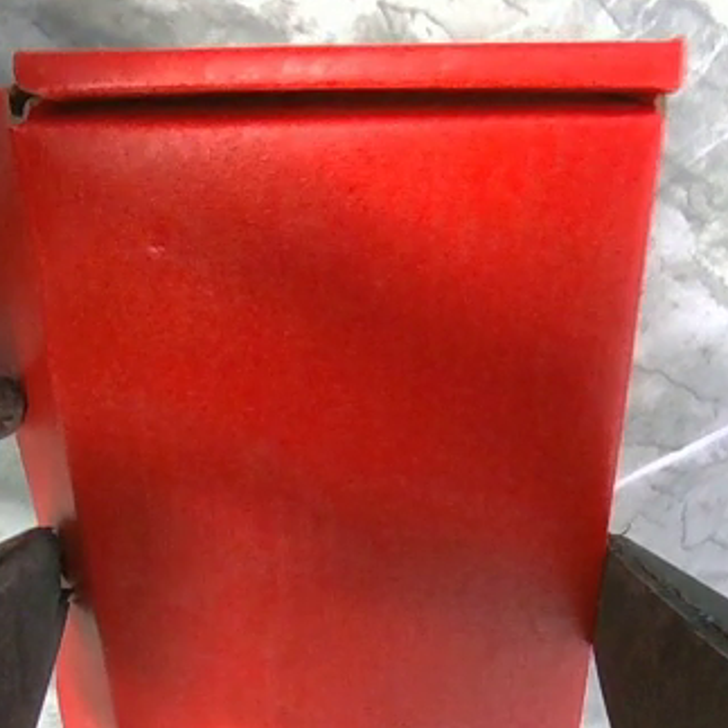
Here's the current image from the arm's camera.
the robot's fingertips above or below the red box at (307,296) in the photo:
below
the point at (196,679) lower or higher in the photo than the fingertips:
lower
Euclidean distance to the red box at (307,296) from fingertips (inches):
1.9
